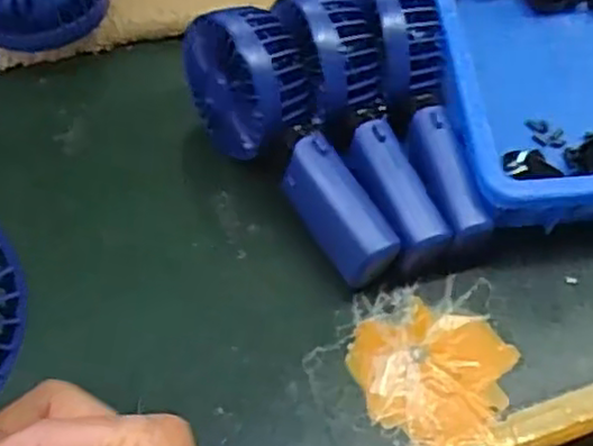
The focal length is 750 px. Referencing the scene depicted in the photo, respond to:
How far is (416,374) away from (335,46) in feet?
0.613

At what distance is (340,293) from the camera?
42.2cm

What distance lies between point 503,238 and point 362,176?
10.2 centimetres

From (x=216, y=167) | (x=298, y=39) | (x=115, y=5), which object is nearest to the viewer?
(x=298, y=39)

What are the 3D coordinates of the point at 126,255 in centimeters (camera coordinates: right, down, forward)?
(-9.7, 1.9, 43.1)

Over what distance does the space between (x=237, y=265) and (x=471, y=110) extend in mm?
160

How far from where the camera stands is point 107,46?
523 millimetres

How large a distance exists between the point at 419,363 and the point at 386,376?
0.75 inches

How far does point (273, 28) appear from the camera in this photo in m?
0.425

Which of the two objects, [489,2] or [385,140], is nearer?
[385,140]

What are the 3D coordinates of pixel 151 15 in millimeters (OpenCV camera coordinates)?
(-101, -144, 519)

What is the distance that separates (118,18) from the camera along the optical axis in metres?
0.519

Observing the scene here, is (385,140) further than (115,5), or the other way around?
(115,5)

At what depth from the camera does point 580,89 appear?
0.502m

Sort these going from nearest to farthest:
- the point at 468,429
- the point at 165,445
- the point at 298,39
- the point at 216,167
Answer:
the point at 165,445 → the point at 468,429 → the point at 298,39 → the point at 216,167

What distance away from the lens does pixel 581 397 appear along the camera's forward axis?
0.403m

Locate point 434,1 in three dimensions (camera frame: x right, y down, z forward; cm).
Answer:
(8.4, -13.5, 45.2)

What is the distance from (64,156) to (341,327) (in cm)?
20.8

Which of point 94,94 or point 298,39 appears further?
point 94,94

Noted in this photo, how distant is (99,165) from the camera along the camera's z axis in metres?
0.474

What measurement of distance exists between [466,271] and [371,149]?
0.304 feet

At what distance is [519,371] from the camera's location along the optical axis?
0.405 meters

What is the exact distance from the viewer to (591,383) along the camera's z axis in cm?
40.6
